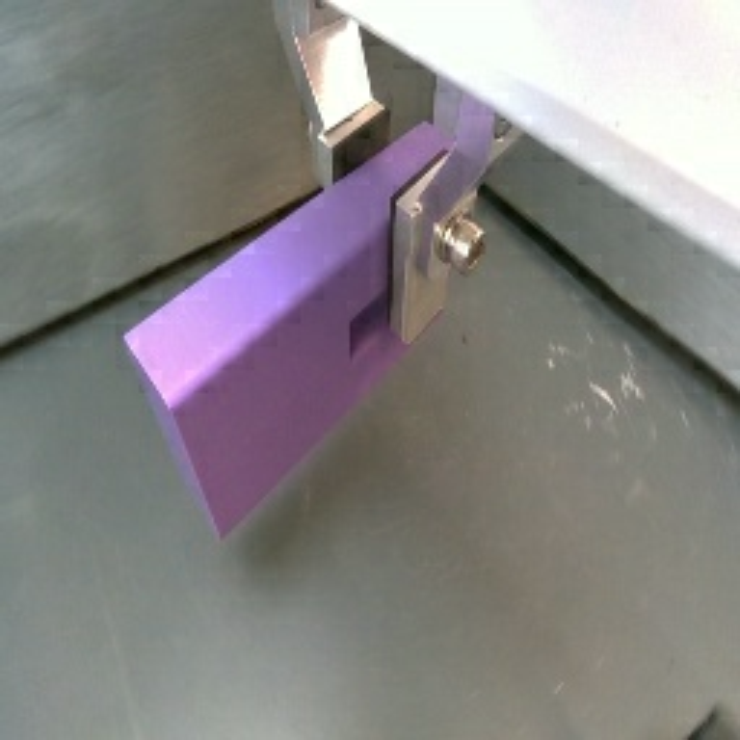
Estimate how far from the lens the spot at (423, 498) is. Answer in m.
That's 0.181 meters.
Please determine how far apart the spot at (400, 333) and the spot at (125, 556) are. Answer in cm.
That's roughly 12.2 centimeters.
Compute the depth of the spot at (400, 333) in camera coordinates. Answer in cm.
That's 13.9 centimeters.
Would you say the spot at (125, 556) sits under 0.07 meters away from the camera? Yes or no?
no
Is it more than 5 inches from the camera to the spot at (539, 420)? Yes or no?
yes
